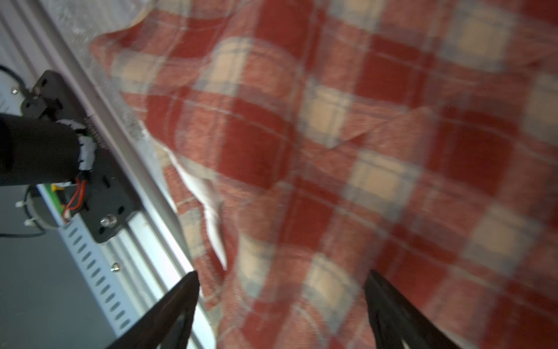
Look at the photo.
shift to point the fingers at the plaid cloth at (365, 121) = right by 5.6 centimetres; up by 5.7 centimetres
forward gap from the jaw tips along the gripper's axis to the plaid cloth = 6.9 centimetres
